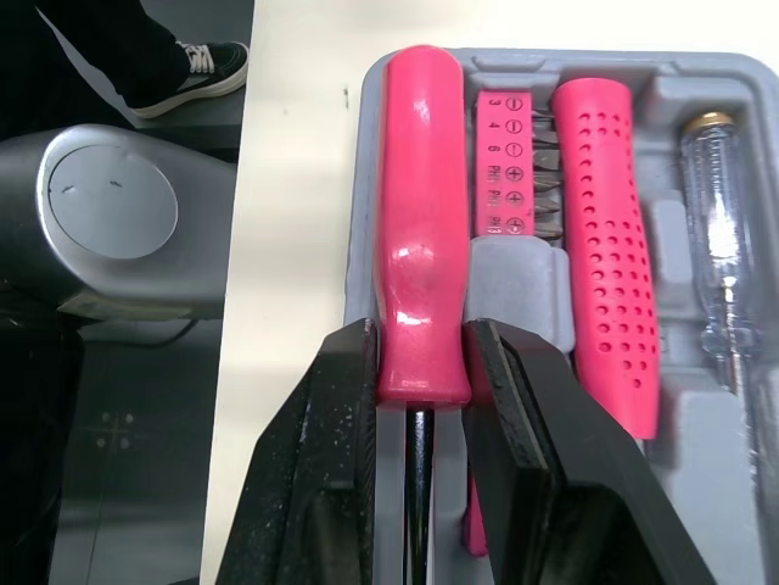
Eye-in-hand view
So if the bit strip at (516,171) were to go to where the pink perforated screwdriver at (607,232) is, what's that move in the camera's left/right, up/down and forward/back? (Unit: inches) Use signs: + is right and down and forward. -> +0.8, +0.7, -0.4
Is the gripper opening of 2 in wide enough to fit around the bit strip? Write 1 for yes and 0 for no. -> 1
